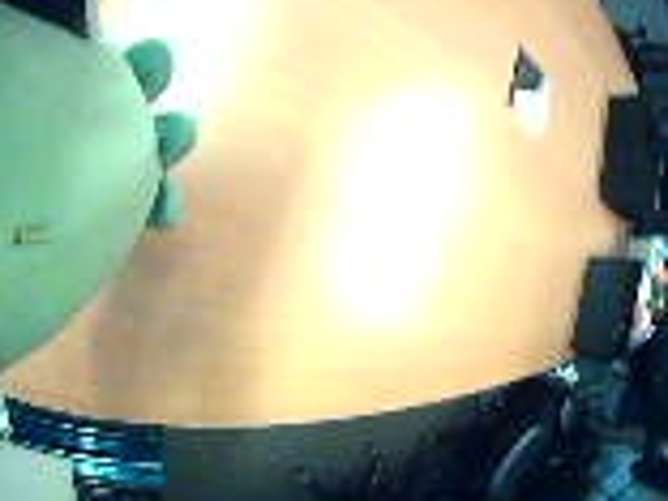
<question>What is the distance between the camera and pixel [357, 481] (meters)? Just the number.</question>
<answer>1.529</answer>
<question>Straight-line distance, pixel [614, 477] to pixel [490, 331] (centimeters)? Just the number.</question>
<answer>157.4</answer>
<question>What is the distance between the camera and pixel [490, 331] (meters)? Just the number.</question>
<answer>0.631</answer>
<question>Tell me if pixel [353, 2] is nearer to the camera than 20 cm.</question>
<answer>no</answer>
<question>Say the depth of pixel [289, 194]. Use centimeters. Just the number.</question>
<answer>39.4</answer>
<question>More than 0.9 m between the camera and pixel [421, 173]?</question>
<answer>no</answer>
